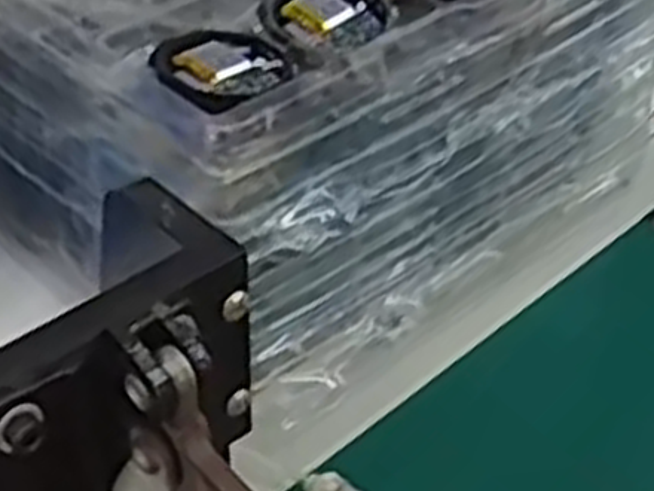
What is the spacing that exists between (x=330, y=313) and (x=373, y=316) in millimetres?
35

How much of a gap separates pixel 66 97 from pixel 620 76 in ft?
0.908

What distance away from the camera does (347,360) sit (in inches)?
21.32

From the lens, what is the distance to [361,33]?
47.0 centimetres

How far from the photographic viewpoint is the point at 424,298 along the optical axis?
1.846 ft

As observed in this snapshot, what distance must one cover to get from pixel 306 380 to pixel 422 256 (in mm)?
82

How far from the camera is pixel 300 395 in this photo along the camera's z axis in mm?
515

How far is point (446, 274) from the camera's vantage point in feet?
1.865

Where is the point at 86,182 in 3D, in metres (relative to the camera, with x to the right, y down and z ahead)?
(-0.098, -0.025, 0.486)

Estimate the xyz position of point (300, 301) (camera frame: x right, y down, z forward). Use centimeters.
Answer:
(-1.1, 2.4, 49.6)

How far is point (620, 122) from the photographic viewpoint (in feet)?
2.037

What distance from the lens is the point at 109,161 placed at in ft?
1.534

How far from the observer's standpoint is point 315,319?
511 millimetres

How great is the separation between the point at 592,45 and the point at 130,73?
23.2 cm

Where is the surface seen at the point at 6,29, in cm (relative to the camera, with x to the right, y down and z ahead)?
(-13.0, -8.7, 49.2)

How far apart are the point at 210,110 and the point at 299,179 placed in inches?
2.25

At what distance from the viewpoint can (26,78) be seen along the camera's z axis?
495mm
